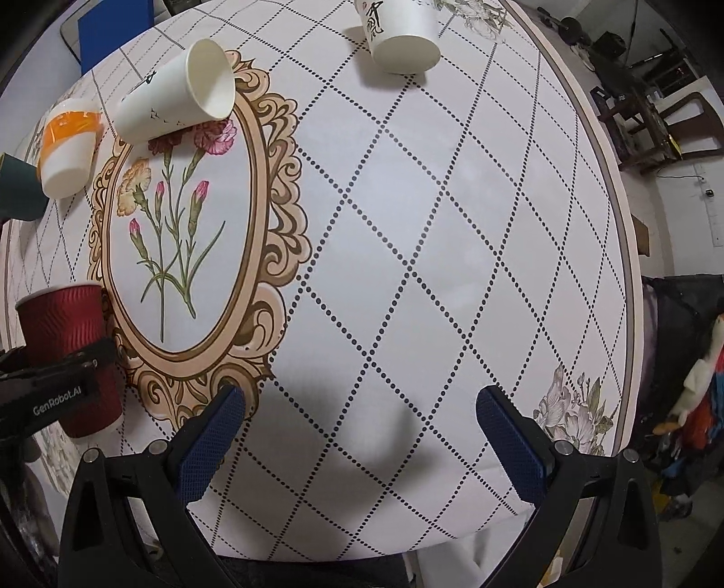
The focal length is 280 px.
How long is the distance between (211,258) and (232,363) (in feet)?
0.24

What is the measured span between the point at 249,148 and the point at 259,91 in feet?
0.20

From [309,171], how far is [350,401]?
0.16 meters

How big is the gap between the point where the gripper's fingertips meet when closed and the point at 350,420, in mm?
66

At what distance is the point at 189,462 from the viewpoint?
62mm

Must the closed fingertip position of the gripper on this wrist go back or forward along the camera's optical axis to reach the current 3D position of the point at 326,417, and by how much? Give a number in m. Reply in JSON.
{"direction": "forward", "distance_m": 0.050}

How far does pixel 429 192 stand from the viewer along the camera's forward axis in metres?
0.18

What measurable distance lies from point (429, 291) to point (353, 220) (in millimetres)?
68

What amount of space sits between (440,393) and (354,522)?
13.4cm

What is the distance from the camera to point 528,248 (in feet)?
0.60

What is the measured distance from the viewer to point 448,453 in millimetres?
184

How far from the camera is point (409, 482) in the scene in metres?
0.18

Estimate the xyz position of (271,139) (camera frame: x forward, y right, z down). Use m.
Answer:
(0.171, -0.065, -0.123)

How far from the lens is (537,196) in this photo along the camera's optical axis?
0.18 metres

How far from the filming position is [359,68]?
0.17m

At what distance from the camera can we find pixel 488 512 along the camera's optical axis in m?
0.19

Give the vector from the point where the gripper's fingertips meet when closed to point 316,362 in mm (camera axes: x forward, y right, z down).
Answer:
(48, -29, 0)

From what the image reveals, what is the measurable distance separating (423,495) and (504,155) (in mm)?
284

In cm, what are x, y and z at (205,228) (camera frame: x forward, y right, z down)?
(17.1, -10.9, -5.5)

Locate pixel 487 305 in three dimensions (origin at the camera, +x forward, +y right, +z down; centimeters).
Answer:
(18.3, 9.0, -0.1)

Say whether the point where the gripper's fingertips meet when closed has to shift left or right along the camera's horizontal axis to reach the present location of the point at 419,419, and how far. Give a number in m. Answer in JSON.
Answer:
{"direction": "right", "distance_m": 0.041}

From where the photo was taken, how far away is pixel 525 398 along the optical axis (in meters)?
0.19
